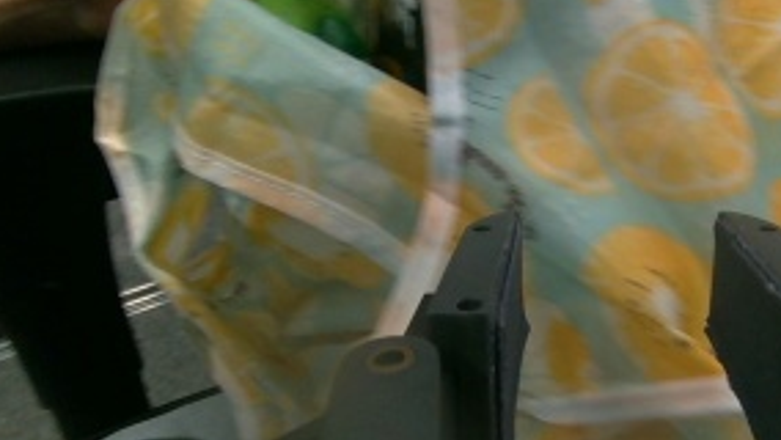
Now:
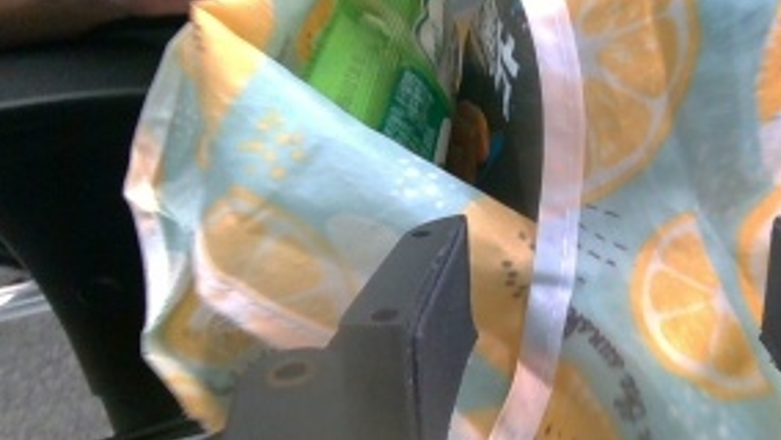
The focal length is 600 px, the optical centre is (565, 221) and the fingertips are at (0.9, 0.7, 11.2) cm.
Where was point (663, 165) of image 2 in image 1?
[520, 39]
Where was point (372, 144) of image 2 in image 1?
[307, 42]
